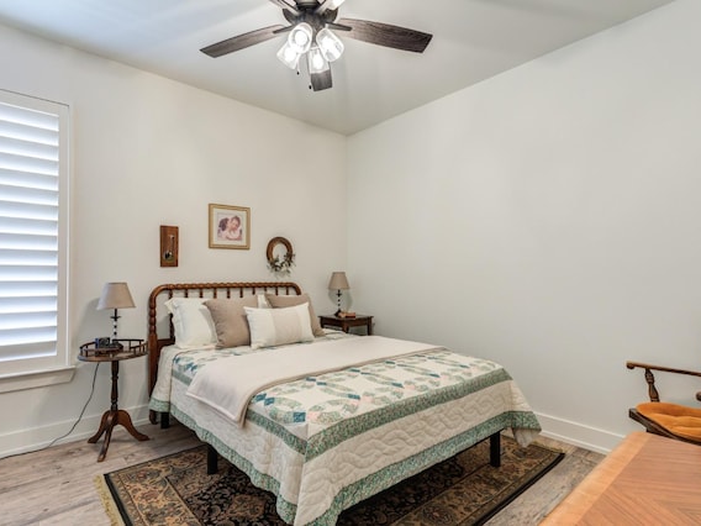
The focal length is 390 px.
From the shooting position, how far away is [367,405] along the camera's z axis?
1875 mm

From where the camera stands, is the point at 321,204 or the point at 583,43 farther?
the point at 321,204

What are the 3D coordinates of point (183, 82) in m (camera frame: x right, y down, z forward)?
(-1.49, -1.61, 3.42)

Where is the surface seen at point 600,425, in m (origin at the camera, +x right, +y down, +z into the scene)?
(1.76, 1.14, 2.83)

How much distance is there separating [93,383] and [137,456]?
744mm

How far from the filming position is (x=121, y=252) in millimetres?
3092

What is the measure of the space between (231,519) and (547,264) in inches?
107

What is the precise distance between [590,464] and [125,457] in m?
3.09

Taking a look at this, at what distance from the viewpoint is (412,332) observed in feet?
13.3

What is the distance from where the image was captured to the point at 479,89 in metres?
3.52

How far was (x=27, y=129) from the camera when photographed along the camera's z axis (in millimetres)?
2650

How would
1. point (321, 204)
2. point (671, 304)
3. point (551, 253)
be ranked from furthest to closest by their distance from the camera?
point (321, 204) → point (551, 253) → point (671, 304)

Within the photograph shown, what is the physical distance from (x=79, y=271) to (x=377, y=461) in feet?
8.37

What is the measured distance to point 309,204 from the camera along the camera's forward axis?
4.43 meters

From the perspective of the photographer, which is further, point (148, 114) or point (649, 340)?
point (148, 114)

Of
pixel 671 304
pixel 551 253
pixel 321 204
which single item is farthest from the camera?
pixel 321 204

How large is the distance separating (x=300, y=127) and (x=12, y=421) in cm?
358

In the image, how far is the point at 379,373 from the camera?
232 centimetres

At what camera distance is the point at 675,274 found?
2.54 m

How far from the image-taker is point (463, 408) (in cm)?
228

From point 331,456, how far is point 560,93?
303cm

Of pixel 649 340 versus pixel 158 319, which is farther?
pixel 158 319

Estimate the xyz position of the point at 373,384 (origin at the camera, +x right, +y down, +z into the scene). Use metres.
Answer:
(0.12, 0.65, 2.11)
